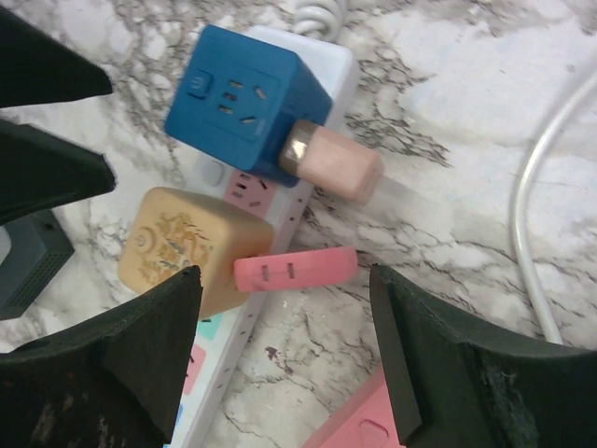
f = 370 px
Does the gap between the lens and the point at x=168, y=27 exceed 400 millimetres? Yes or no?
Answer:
no
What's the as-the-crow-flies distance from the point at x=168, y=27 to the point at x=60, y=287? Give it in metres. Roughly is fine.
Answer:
0.25
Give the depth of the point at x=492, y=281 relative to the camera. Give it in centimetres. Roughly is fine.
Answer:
21
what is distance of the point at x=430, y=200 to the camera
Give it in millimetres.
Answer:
224
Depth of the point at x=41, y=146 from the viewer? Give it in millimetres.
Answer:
119
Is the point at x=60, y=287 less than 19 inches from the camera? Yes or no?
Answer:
yes
